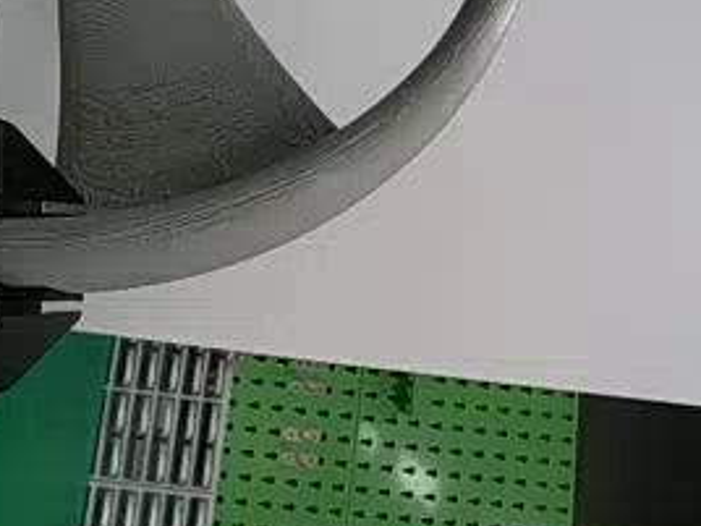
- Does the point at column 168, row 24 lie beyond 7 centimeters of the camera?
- Yes.
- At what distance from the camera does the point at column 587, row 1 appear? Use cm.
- 42.2 centimeters.
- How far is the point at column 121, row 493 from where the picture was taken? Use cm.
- 96.3 centimeters.
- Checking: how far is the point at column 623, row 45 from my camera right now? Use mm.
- 421 millimeters.
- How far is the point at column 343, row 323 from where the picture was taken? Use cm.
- 36.4 centimeters.
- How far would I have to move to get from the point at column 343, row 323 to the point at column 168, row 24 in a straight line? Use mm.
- 242 millimeters.
